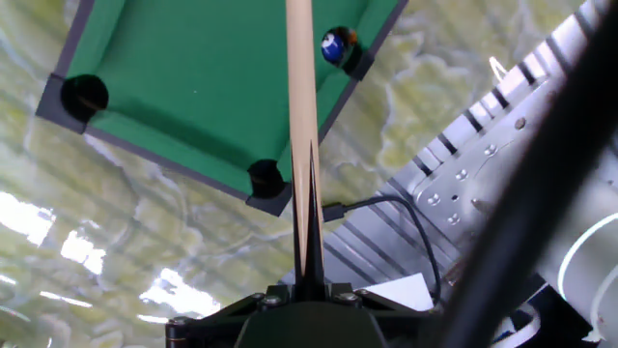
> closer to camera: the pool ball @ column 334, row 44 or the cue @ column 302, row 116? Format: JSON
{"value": "cue"}
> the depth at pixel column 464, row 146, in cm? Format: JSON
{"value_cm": 54.8}
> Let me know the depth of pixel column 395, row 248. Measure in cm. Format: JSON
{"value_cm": 58.9}
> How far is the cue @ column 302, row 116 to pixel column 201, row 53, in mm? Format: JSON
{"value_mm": 267}
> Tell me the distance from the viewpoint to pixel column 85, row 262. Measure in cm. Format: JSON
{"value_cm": 50.0}
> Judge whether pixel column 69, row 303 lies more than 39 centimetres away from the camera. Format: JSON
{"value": true}
